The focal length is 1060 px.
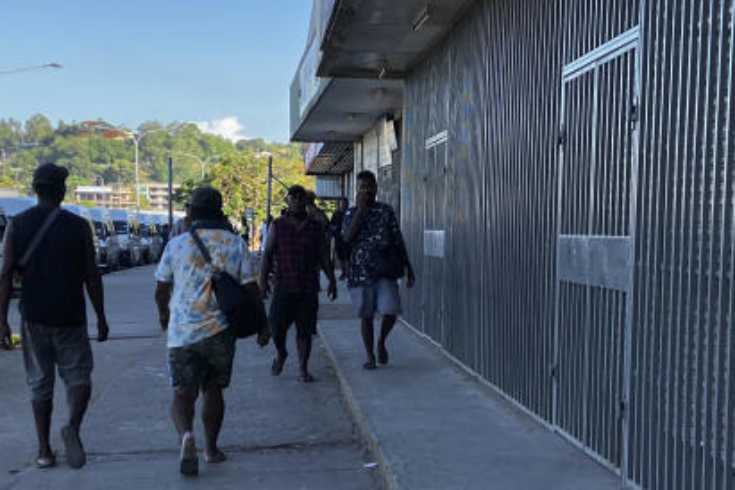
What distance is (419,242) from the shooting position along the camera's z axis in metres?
13.5

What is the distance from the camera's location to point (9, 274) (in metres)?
6.45

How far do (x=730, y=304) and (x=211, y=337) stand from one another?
300cm

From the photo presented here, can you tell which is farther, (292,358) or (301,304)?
(292,358)

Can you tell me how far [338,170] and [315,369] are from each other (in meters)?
25.0

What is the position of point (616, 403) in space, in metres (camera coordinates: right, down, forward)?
(1.36, 0.88, 5.88)

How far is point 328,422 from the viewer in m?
7.98

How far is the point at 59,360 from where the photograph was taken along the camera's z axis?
21.5 feet

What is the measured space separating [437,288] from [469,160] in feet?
7.38

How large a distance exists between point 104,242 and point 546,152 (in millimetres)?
31840

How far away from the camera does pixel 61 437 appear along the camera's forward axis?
282 inches

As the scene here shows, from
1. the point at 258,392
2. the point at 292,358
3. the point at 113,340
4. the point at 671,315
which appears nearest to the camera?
the point at 671,315

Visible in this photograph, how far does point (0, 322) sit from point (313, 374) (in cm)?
409

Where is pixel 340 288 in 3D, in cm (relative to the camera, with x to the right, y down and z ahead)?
(-61, 99, 2343)

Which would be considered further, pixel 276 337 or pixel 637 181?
pixel 276 337

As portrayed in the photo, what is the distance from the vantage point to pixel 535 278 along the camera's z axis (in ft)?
25.1

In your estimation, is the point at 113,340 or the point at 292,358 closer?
the point at 292,358

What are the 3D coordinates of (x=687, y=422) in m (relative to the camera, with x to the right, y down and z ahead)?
(1.46, 0.82, 4.89)

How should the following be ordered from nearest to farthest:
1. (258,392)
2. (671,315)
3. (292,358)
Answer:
(671,315)
(258,392)
(292,358)

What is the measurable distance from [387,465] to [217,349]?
1212 mm

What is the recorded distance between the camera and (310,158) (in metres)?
33.0

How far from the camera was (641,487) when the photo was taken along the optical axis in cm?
539

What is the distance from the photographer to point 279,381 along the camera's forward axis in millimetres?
9857
